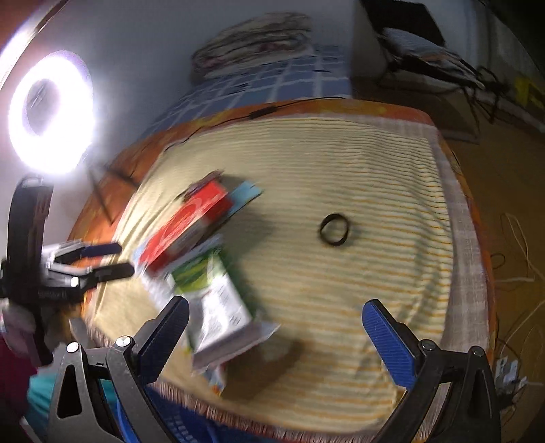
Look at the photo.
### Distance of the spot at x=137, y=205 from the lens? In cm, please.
Estimated at 38.9 cm.

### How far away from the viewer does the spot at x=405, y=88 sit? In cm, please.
It's roughly 101.3 cm from the lens.

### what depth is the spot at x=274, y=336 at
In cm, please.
Maybe 20.0 cm.

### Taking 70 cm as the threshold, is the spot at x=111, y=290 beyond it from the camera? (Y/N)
N

